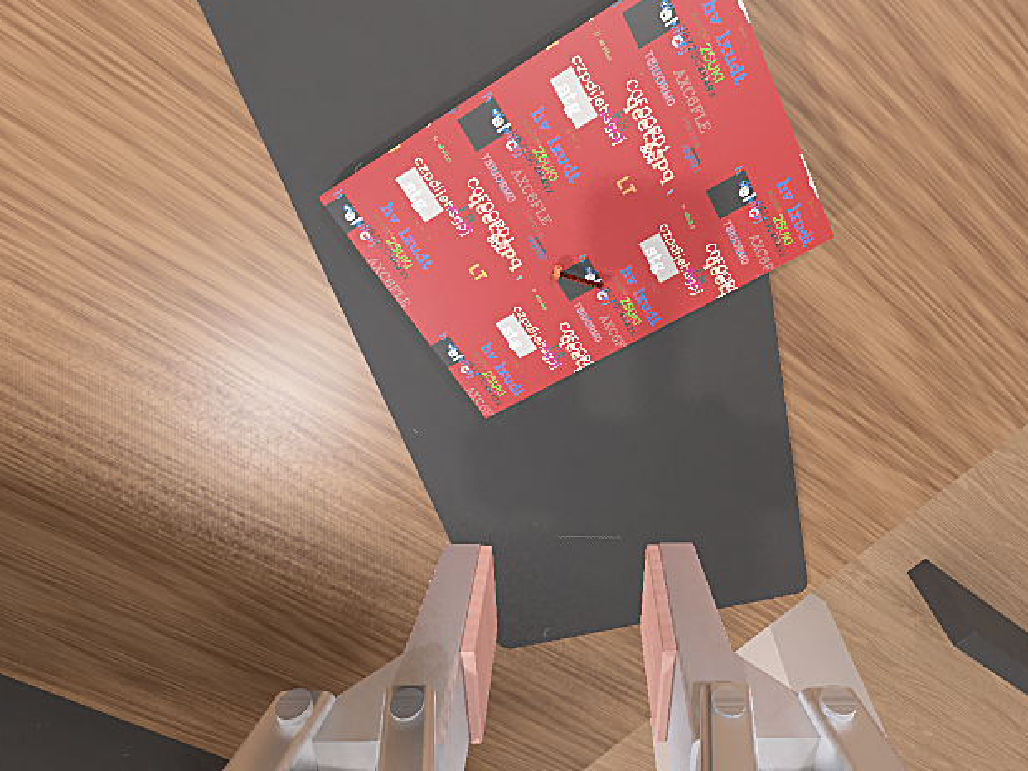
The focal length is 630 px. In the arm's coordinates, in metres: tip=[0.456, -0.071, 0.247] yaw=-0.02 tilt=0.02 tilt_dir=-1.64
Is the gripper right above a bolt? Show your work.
Bolt: at (559, 272)
Where the gripper would land: (571, 279)
Offset right in the picture: about -0.005 m
Offset up in the picture: about 0.005 m
Picture right, in the arm's axes = (cos(yaw), sin(yaw)) = (cos(-0.02), sin(-0.02)) = (1.000, -0.020)
Picture up, in the arm's axes = (-sin(yaw), cos(yaw)) = (0.020, 1.000)
Move = offset right * picture right + offset up * picture up = -0.005 * (1.000, -0.020) + 0.005 * (0.020, 1.000) = (-0.005, 0.005) m
Target = tip + move = (0.456, -0.071) + (-0.005, 0.005) = (0.451, -0.066) m
Length of the move = sqrt((-0.005)^2 + 0.005^2) = 0.007 m
Lined up (within 0.02 m)? 0.007 < 0.02, so yes
